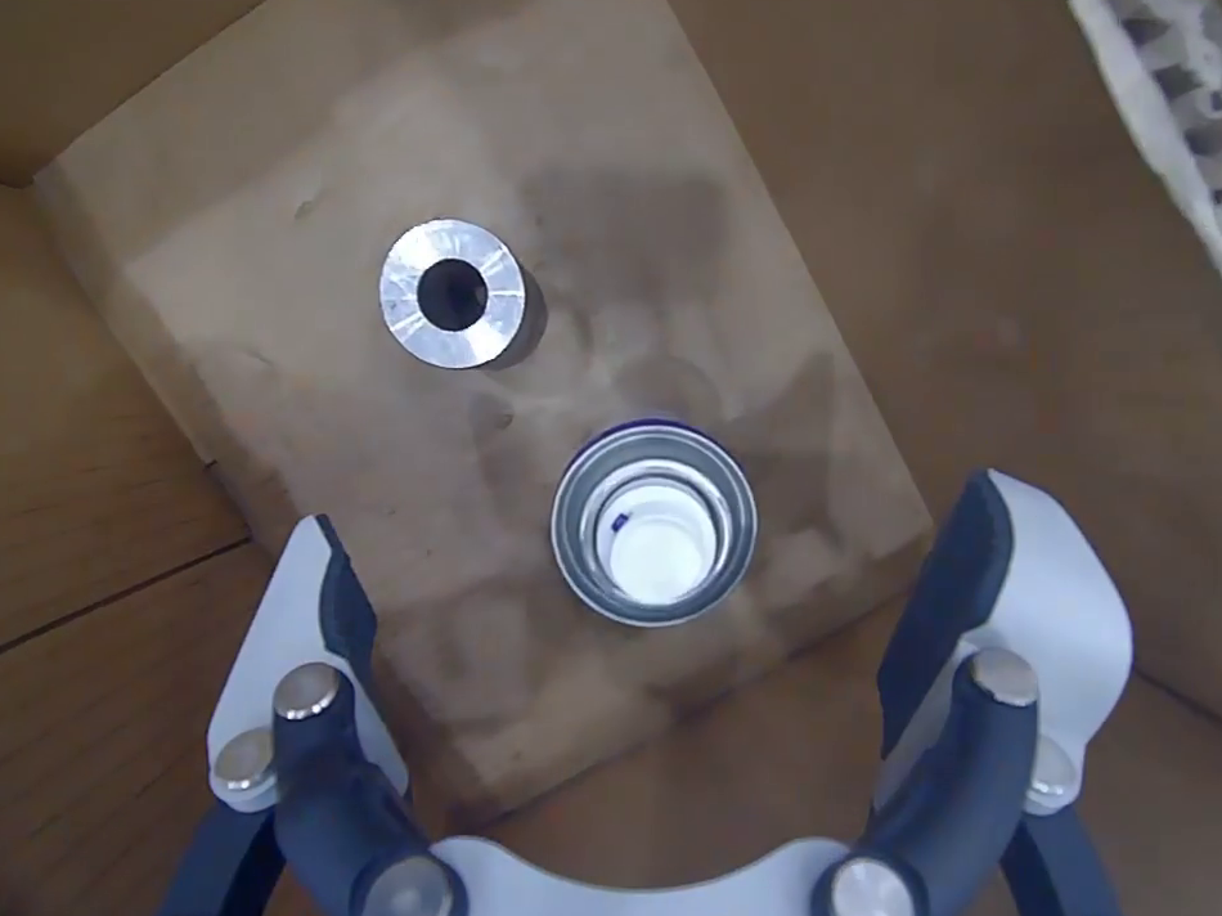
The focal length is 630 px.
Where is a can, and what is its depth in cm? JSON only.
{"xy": [655, 508], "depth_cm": 11.5}
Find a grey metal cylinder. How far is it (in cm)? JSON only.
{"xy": [455, 296], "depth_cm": 17.4}
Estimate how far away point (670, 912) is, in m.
0.059
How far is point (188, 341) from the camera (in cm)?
20.9
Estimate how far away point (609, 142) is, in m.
0.204
